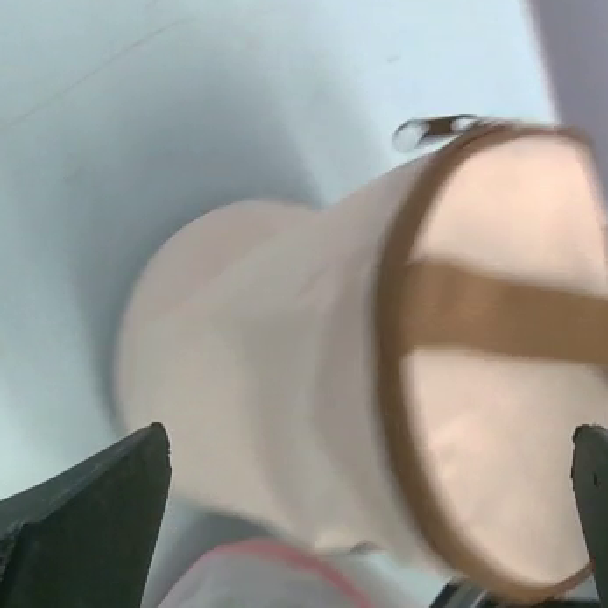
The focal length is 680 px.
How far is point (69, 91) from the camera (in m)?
0.268
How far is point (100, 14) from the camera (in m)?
0.270
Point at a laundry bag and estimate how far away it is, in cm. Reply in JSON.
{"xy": [374, 368], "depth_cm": 19.5}
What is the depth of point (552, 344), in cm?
24.3
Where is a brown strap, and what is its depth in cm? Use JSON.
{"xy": [459, 307], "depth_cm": 20.7}
